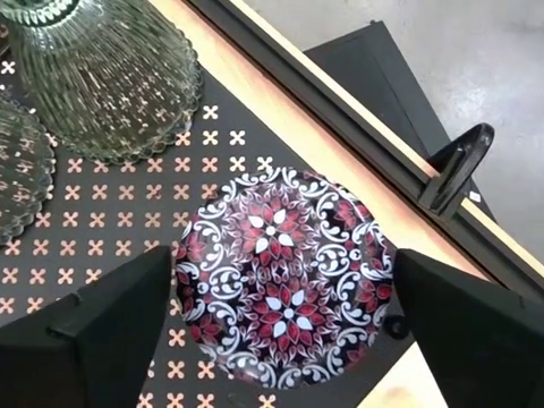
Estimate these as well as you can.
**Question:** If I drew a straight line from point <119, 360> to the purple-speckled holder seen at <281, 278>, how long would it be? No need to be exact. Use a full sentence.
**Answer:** A string stretched from point <119, 360> to the purple-speckled holder seen at <281, 278> would measure 45 millimetres.

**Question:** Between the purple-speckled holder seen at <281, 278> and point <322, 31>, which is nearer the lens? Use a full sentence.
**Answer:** Point <322, 31> and the purple-speckled holder seen at <281, 278> differ in depth, and the closer of them is the purple-speckled holder seen at <281, 278>.

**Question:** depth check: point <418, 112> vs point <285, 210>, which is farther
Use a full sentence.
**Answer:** From the camera's viewpoint, the farther of point <418, 112> and point <285, 210> is point <418, 112>.

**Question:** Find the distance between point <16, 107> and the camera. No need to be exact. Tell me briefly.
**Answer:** Point <16, 107> has a depth from the camera of 146 millimetres.

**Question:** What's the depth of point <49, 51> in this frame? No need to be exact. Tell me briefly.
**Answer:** Measured from the camera, point <49, 51> is 99 millimetres away.

